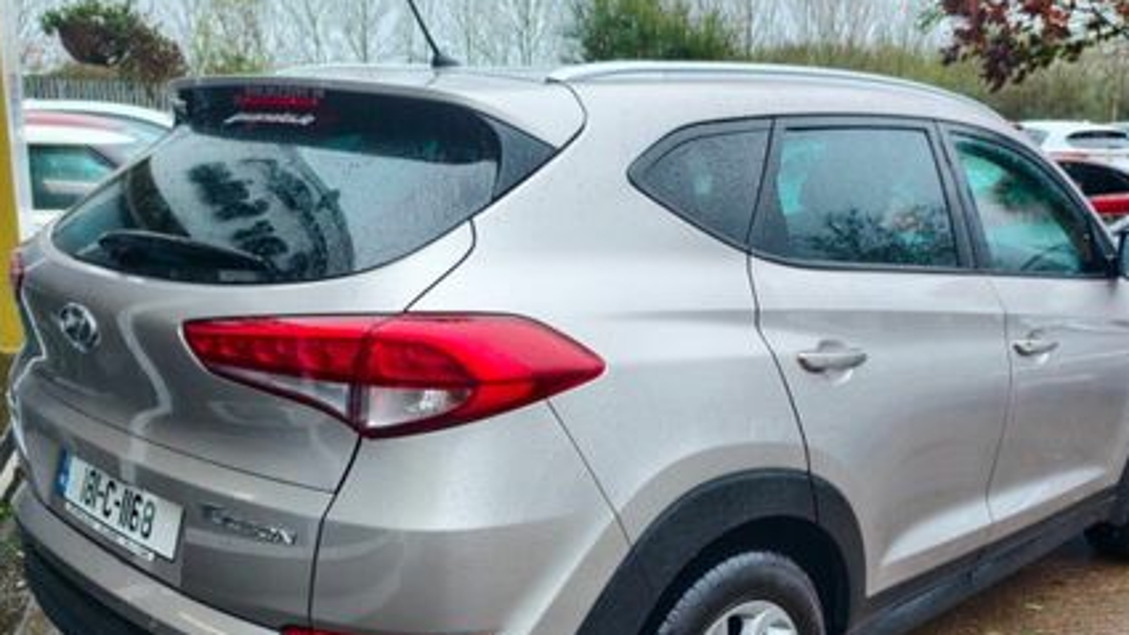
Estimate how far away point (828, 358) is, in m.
2.029
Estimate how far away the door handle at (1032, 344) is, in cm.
276.9
